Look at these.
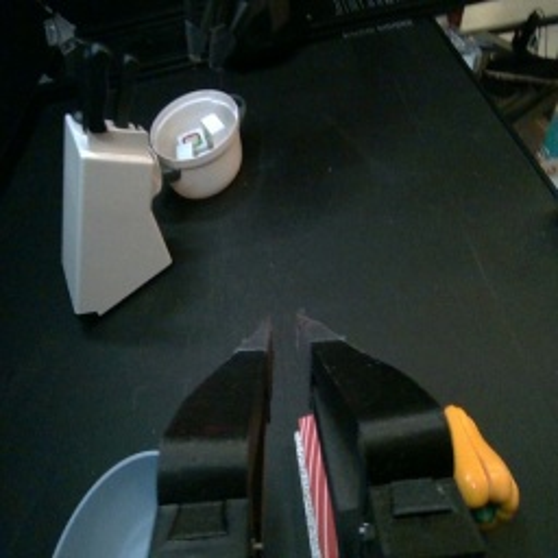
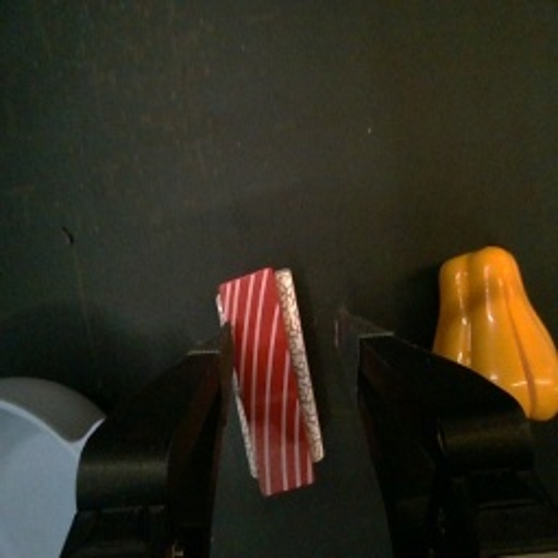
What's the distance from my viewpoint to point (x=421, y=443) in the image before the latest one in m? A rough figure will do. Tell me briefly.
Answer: I'd estimate 0.07 meters.
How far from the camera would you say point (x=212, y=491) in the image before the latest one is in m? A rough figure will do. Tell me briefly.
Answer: Estimated at 0.07 meters.
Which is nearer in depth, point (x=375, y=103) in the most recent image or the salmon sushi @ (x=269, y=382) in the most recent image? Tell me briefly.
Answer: It's the salmon sushi @ (x=269, y=382) in the most recent image.
